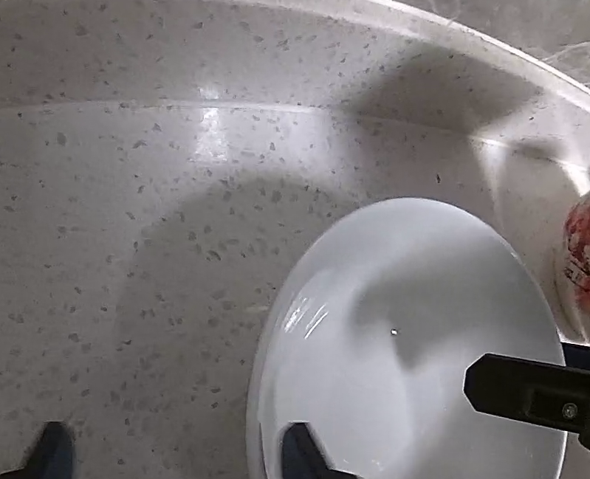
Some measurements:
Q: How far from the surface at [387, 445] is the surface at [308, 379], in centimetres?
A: They're about 5.0 centimetres apart.
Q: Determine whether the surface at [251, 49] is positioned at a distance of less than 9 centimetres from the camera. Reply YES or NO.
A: NO
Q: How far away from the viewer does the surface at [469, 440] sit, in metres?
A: About 0.186 metres from the camera.
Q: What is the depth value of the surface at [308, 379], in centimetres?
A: 16.6 centimetres, roughly.
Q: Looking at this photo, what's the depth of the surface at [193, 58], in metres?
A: Roughly 0.201 metres.
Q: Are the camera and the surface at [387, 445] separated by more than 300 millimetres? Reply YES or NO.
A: NO
